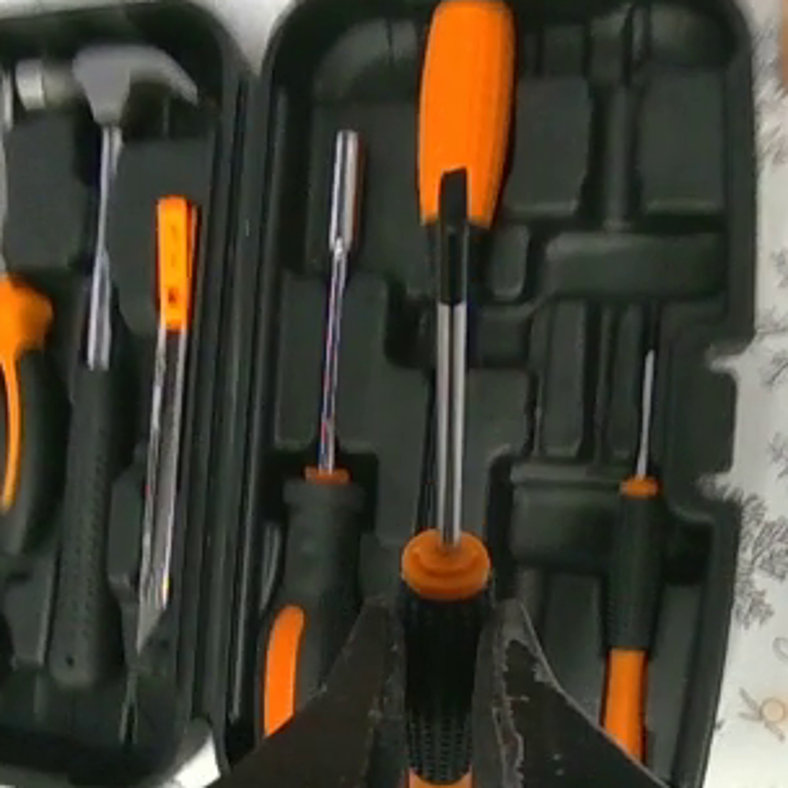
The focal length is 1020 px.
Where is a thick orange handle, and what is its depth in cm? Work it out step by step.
Position in the image: (467, 89)
Edges: (422, 107), (510, 113)
Apparent size = sqrt((510 - 422)^2 + (113 - 107)^2) = 88 px
True size ≈ 2.5 cm
Distance = focal length * true size / apparent size = 1020 * 2.5 / 88 = 29.0 cm
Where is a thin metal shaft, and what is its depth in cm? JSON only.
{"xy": [346, 154], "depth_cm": 30.1}
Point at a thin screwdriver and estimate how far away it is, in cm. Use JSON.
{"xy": [317, 602], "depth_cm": 29.5}
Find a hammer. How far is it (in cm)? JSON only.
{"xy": [110, 71], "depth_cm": 32.7}
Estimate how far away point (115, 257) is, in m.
0.324
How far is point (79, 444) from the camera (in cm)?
33.0
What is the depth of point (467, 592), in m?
0.133
